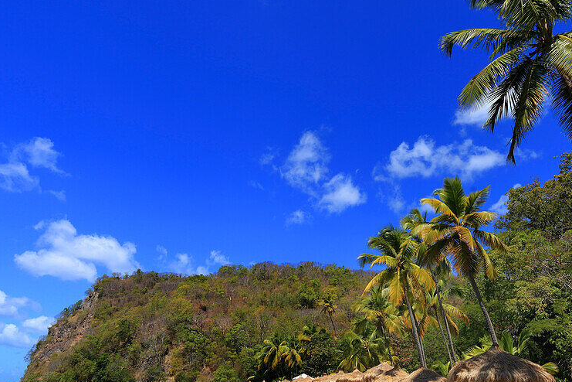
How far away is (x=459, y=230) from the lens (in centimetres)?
1704

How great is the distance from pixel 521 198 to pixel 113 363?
254ft

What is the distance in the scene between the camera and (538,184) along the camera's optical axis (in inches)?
1051

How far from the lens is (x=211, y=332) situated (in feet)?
251

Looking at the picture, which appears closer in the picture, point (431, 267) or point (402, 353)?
point (431, 267)

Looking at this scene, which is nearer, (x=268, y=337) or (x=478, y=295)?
(x=478, y=295)

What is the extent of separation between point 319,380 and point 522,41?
104 feet

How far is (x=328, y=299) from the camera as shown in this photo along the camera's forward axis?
6327cm

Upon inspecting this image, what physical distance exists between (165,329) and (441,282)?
6252cm

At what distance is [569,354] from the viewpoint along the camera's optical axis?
18273 mm

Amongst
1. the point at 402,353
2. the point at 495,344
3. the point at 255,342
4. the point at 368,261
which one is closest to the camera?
the point at 495,344

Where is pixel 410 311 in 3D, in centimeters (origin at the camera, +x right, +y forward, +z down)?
(725, 2431, 698)

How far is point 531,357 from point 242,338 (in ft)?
186

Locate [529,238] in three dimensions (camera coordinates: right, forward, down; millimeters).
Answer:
(13962, 23350, 2745)

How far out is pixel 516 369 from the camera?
13.3m

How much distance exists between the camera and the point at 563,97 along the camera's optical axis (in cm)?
1109

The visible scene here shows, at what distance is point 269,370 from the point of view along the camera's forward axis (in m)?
58.4

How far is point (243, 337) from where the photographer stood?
239 ft

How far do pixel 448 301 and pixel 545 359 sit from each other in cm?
2882

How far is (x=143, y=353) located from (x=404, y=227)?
6904 cm

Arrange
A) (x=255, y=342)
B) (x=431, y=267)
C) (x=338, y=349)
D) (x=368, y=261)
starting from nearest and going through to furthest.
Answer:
(x=431, y=267) → (x=368, y=261) → (x=338, y=349) → (x=255, y=342)

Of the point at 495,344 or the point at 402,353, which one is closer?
the point at 495,344

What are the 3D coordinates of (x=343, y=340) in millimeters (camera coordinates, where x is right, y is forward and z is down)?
(6324, 45652, 16035)
